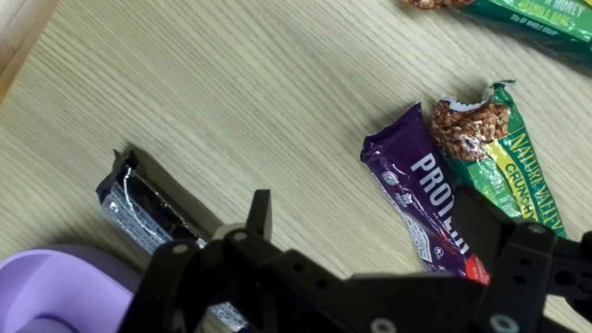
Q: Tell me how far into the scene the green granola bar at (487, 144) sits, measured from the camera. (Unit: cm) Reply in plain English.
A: Estimated at 17.7 cm.
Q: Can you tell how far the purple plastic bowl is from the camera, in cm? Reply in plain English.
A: 26.7 cm.
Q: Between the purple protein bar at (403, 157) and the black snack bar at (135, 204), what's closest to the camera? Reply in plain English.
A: The purple protein bar sits closer.
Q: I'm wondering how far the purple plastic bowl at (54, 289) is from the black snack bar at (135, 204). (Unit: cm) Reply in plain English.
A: That's roughly 12.2 cm.
